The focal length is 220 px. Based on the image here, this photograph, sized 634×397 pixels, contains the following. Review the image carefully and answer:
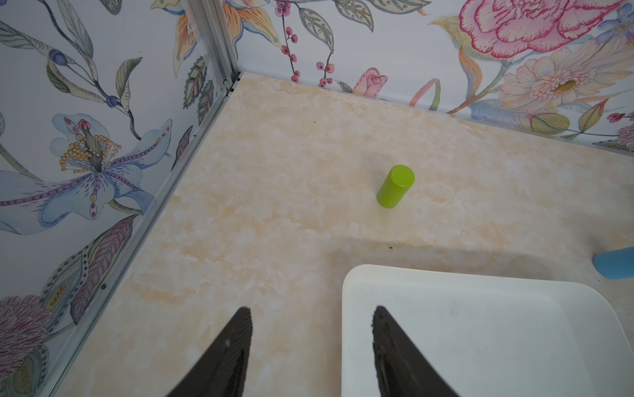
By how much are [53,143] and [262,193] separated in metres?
0.212

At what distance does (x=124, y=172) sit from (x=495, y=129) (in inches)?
22.55

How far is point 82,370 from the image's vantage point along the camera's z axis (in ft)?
0.719

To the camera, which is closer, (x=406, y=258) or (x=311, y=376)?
(x=311, y=376)

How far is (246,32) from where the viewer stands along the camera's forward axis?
382mm

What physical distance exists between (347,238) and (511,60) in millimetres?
342

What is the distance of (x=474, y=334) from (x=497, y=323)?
3.1 centimetres

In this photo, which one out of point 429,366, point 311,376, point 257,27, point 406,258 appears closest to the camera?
point 429,366

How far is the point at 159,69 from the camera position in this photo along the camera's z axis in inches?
12.07

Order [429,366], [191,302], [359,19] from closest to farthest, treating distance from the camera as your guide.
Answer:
[429,366] → [191,302] → [359,19]

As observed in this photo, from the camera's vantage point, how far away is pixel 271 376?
0.739 feet

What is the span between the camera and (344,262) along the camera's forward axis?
0.275 meters

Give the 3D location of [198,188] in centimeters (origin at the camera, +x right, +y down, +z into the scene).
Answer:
(-16.5, -1.3, 30.8)

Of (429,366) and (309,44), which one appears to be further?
(309,44)

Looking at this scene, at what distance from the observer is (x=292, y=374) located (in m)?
0.227

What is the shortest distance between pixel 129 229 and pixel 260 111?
0.259m

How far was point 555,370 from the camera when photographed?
24.0 cm

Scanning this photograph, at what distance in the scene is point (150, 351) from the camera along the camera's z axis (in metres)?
0.229

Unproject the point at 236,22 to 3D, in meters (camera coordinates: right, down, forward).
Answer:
(-0.138, -0.281, 0.371)

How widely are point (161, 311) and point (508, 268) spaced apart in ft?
1.354

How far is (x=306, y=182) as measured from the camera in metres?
0.319

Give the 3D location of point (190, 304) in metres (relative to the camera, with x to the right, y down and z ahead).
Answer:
(-0.141, 0.110, 0.248)

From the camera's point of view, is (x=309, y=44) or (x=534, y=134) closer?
(x=309, y=44)
